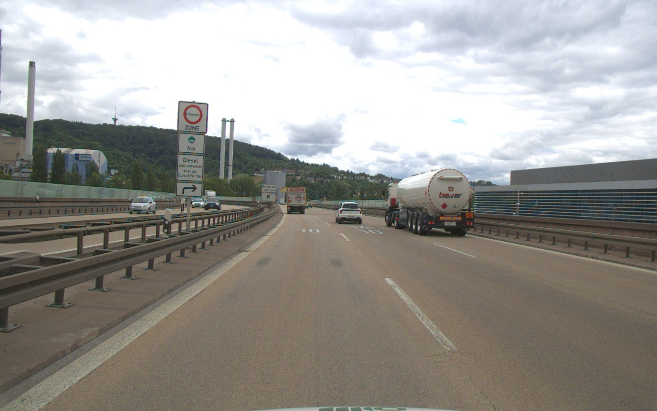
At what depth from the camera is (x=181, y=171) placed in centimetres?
1583

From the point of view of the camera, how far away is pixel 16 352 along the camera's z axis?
525cm

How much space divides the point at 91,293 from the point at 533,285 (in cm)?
820

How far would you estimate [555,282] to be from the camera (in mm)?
11768

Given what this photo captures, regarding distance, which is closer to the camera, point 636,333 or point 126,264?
point 636,333

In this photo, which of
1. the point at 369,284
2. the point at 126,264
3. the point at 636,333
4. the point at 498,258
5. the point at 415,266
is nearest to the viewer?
the point at 636,333

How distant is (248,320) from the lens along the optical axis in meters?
7.48

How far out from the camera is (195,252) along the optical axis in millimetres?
15311

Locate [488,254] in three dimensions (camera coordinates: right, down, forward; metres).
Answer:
(5.16, 1.67, 18.50)

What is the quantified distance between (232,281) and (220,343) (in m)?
4.84

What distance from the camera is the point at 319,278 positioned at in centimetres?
1174

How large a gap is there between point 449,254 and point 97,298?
1269 cm

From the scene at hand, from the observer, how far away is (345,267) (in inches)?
548

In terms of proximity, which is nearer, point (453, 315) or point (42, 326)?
point (42, 326)

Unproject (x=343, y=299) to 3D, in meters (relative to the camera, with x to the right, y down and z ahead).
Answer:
(0.16, 1.55, 9.28)

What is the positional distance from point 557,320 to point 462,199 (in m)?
20.1

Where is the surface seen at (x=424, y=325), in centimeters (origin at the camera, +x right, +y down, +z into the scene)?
(119, 153, 722)

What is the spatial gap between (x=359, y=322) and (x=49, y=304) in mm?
4151

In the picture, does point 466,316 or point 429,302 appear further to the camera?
point 429,302

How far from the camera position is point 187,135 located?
1584 cm

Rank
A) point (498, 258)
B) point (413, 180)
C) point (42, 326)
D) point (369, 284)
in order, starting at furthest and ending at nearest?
1. point (413, 180)
2. point (498, 258)
3. point (369, 284)
4. point (42, 326)

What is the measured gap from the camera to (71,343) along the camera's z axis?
5.76 m

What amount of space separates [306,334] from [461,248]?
15.2 meters
